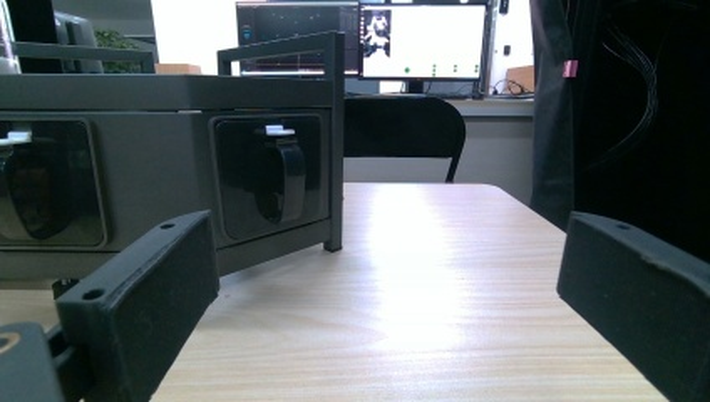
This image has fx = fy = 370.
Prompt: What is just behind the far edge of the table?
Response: A black chair

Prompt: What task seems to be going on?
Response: Unclear; an open gripper is near a dark rack with handled drawers

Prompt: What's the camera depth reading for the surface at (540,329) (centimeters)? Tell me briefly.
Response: It's about 14.7 centimeters away.

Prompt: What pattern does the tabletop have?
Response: The tabletop has a light wood-grain pattern.

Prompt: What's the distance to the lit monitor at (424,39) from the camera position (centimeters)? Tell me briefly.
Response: It's about 176.3 centimeters away.

